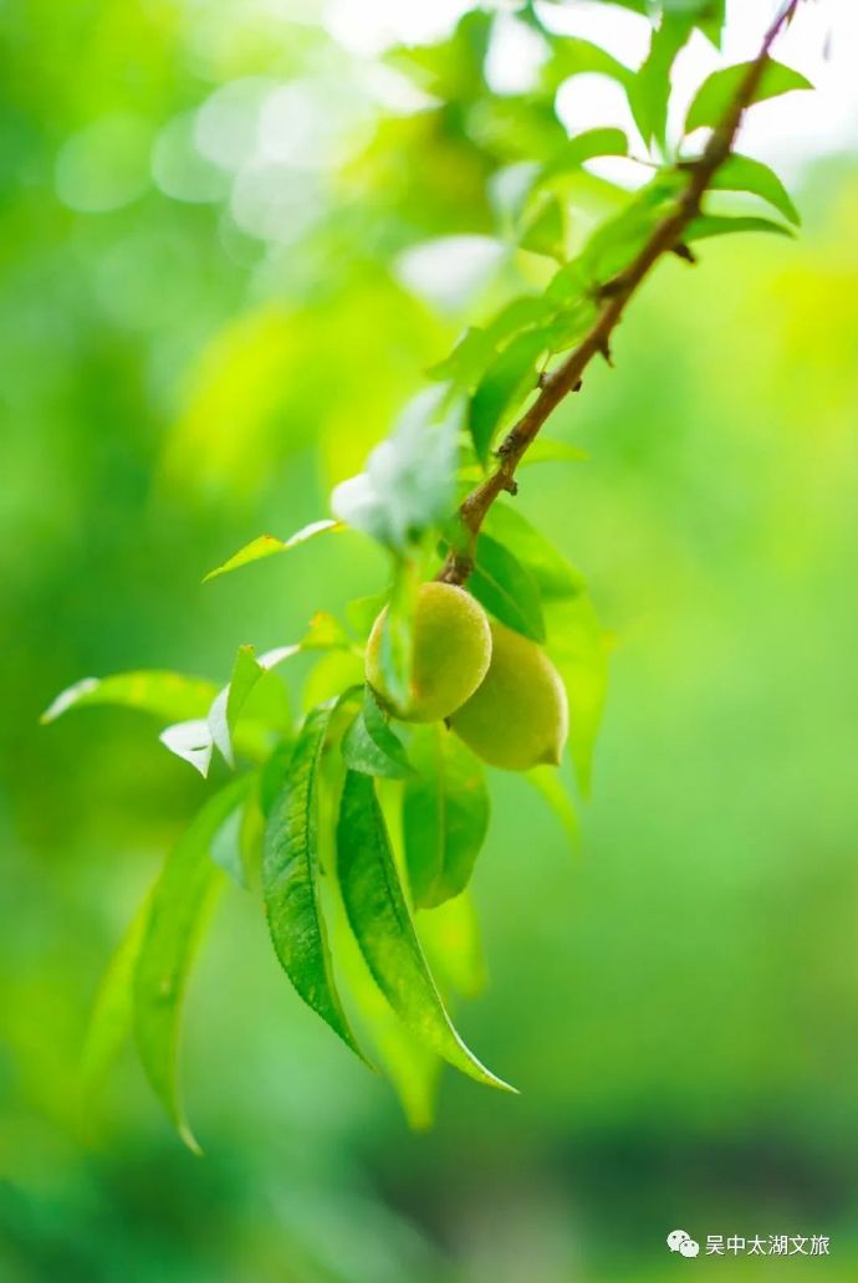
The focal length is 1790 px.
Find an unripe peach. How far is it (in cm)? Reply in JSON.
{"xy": [516, 708], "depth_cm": 43.5}
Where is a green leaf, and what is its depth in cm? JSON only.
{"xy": [177, 949], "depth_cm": 50.8}
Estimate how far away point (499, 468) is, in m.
0.410
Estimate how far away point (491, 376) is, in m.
0.417
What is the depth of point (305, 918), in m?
0.416
